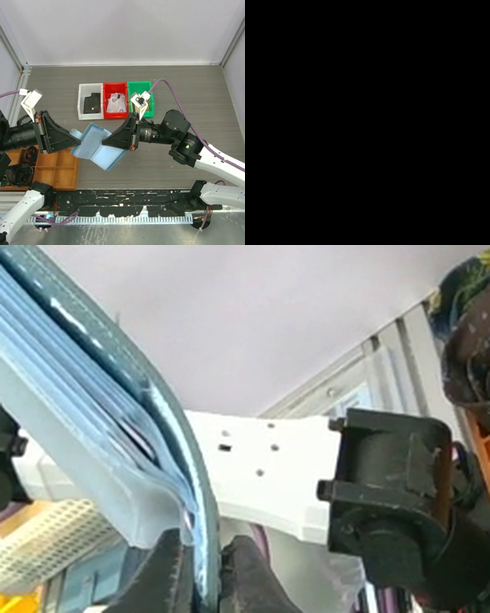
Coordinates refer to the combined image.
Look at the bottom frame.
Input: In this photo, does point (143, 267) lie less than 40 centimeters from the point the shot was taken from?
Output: Nope.
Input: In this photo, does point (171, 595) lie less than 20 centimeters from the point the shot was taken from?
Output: Yep.
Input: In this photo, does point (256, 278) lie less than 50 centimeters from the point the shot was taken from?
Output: Nope.
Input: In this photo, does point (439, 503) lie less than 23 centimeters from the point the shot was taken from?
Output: Nope.
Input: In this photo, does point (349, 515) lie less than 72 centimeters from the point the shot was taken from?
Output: Yep.
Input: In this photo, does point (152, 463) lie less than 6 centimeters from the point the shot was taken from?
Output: Nope.
